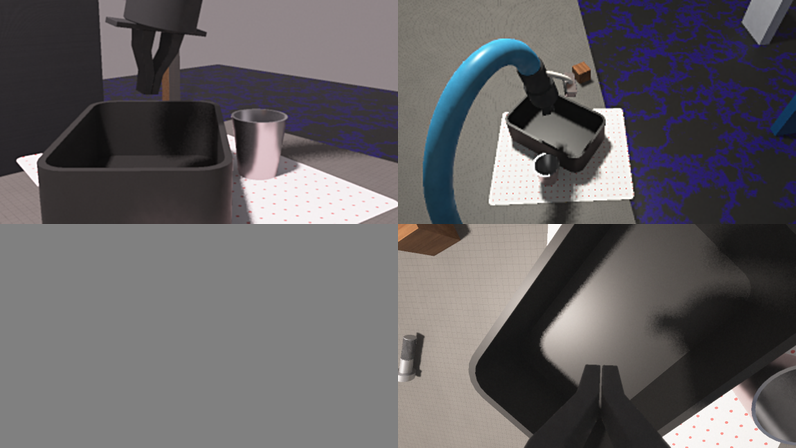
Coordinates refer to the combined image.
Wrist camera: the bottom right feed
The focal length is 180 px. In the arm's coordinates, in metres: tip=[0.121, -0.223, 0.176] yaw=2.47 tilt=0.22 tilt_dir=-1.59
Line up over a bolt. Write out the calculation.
Bolt: pixel (407, 359)
Where the gripper would land: (615, 331)
Error right in the image ≈ -0.333 m
Error up in the image ≈ -0.065 m
Image right, in the arm's axes = (cos(yaw), sin(yaw)) = (cos(2.47), sin(2.47)) = (-0.783, 0.622)
Image up, in the arm's axes = (-sin(yaw), cos(yaw)) = (-0.622, -0.783)
Move = error right × image right + error up × image up = -0.333 × (-0.783, 0.622) + (-0.065) × (-0.622, -0.783) = (0.301, -0.156) m
Goal = tip + move = (0.121, -0.223) + (0.301, -0.156) = (0.422, -0.379) m
Distance to move = √(0.301² + (-0.156)²) = 0.339 m
Lined up to begin with (within 0.02 m)? 0.339 ≥ 0.02, so no
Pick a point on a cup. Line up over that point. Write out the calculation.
Cup: pixel (772, 399)
Where the gripper would land: (615, 331)
Error right in the image ≈ 0.174 m
Error up in the image ≈ -0.056 m
Image right, in the arm's axes = (cos(yaw), sin(yaw)) = (cos(2.47), sin(2.47)) = (-0.783, 0.622)
Image up, in the arm's axes = (-sin(yaw), cos(yaw)) = (-0.622, -0.783)
Move = error right × image right + error up × image up = 0.174 × (-0.783, 0.622) + (-0.056) × (-0.622, -0.783) = (-0.101, 0.152) m
Goal = tip + move = (0.121, -0.223) + (-0.101, 0.152) = (0.020, -0.071) m
Distance to move = √((-0.101)² + 0.152²) = 0.182 m
Lined up to begin with (within 0.02 m)? 0.182 ≥ 0.02, so no
